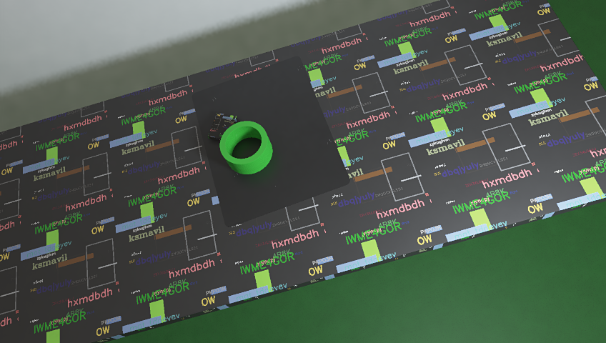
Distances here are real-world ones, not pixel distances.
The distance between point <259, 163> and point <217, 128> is 5.6 inches.
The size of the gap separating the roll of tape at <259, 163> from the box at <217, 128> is 0.2 inches.
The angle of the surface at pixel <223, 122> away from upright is 90 degrees.
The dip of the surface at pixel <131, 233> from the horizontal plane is 0 degrees.
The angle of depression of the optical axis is 63 degrees.
